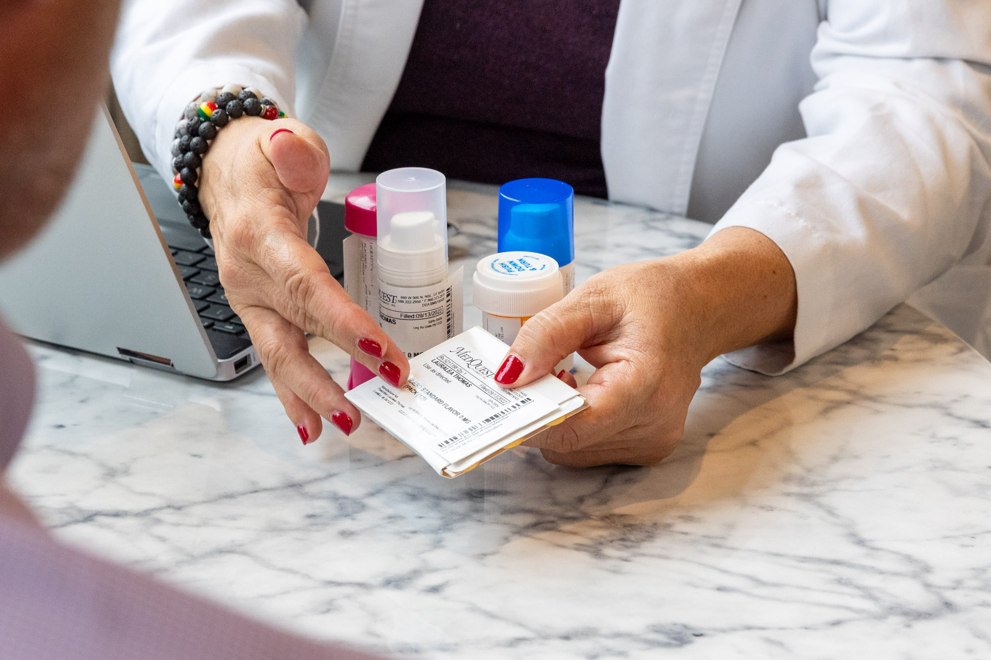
- range offset the beaded bracelet at [204, 136] behind the clear plastic container at [413, 259]: 11.1cm
- camera distance difference the spot at pixel [203, 68] vs the folded paper packet at [464, 404]: 17.2cm
- the folded paper packet at [464, 404] distance from the clear plastic container at [413, 259]: 7.5cm
- farthest of the spot at pixel [708, 557] and the spot at pixel [53, 84]: The spot at pixel [708, 557]
- depth reading for the white child-resistant cap at [516, 283]: 57.2cm
- estimated depth of the spot at pixel [737, 404]: 63.8cm
- the spot at pixel [737, 404] to the white child-resistant cap at [516, 283] dist: 14.8cm
